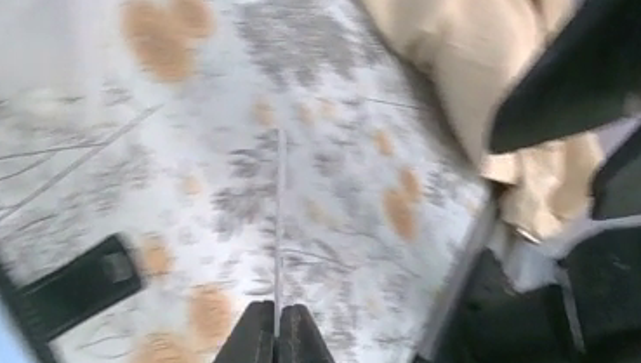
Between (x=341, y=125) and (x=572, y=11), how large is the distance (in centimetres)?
30.0

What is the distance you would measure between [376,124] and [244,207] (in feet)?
0.624

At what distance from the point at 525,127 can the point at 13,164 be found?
7.23 inches

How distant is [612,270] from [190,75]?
27.5 cm

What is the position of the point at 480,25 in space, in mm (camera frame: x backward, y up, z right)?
(-611, 124, 127)

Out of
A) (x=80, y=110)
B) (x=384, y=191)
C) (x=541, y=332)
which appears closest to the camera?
(x=80, y=110)

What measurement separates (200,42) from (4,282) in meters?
0.199

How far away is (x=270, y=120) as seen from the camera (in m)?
0.432

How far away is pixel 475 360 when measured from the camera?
50.0 cm

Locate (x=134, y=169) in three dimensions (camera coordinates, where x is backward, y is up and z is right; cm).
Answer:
(-32.6, 0.5, -8.2)

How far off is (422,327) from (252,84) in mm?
192

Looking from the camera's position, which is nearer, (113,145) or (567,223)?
(113,145)

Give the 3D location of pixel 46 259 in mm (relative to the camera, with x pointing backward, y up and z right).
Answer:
(-270, -29, -101)

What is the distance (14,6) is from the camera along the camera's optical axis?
0.231 meters

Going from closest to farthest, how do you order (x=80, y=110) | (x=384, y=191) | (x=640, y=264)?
(x=80, y=110) < (x=640, y=264) < (x=384, y=191)

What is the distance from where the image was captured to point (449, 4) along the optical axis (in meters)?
0.597

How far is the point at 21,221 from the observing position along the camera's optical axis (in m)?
0.268

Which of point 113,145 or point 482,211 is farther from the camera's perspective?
point 482,211

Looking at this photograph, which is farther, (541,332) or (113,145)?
(541,332)

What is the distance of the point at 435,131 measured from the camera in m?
0.634

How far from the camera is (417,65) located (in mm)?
633

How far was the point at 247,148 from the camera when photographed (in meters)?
0.402

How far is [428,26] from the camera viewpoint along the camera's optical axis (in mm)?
598
